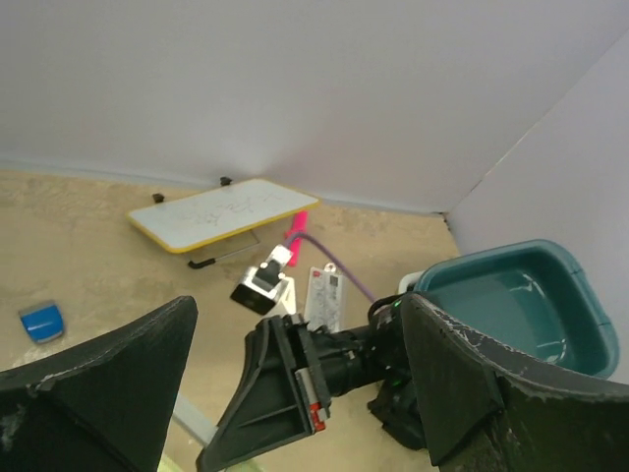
point x=286, y=178 camera depth: 0.87 m.
point x=89, y=288 depth estimate: 0.60 m.
point x=292, y=206 depth from viewpoint: 0.69 m.
point x=569, y=57 distance from lens: 0.76 m.
far object point x=171, y=456 vs point x=101, y=413: Point x=171, y=456.
viewer distance to point x=153, y=269: 0.66 m.
